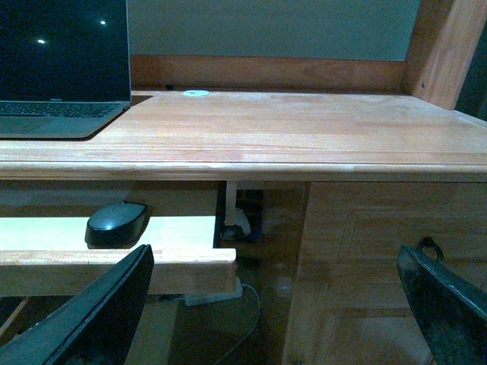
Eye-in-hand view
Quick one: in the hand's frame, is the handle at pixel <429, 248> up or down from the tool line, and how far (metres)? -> Down by 0.235 m.
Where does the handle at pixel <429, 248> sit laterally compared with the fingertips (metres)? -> Right by 0.268 m.
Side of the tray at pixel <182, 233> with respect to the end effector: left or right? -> Left.
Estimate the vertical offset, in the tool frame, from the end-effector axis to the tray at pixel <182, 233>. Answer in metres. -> Down by 0.164 m.
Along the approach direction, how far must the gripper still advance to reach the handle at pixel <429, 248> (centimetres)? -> Approx. 26.7 cm.
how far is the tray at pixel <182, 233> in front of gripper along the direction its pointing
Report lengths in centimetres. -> Approx. 21.4 cm.
